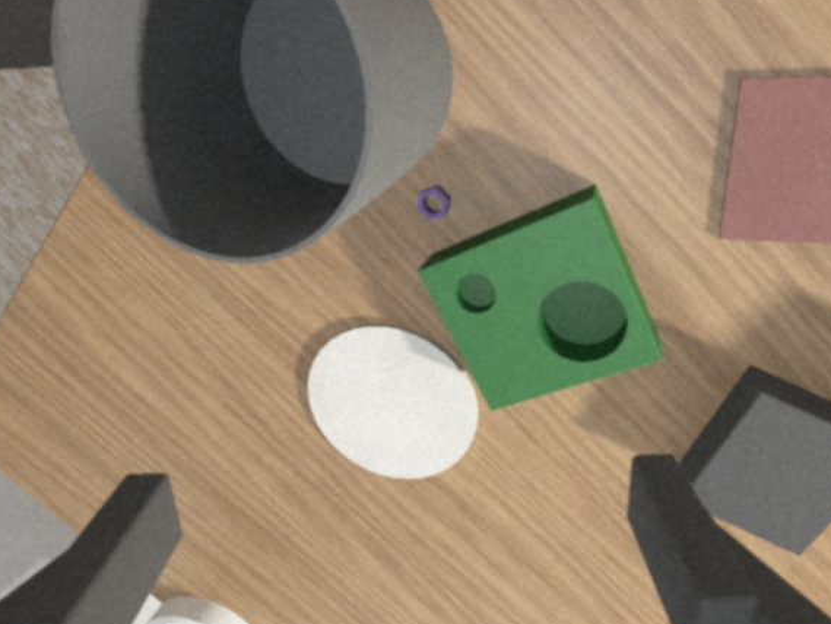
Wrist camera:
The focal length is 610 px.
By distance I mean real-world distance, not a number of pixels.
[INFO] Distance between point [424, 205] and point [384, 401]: 108 millimetres
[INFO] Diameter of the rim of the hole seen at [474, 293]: 18 millimetres
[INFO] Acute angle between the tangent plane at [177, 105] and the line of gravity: 2 degrees
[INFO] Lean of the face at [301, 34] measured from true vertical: 90 degrees
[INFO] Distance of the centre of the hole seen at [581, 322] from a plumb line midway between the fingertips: 42 millimetres
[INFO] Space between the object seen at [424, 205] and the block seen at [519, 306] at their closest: 14 millimetres
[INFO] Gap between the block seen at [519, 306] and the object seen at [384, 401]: 13 millimetres
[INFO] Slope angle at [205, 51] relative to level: 88 degrees
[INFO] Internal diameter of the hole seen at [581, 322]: 37 millimetres
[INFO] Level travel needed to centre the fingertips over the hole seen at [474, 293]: 31 millimetres
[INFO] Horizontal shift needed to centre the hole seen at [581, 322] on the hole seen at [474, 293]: 46 millimetres
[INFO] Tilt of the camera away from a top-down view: 30 degrees
